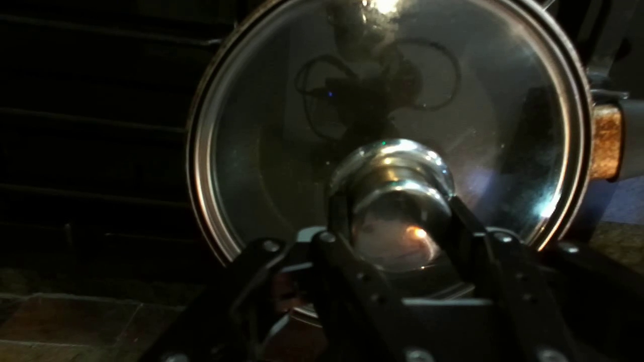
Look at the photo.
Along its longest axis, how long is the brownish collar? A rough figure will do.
~4cm.
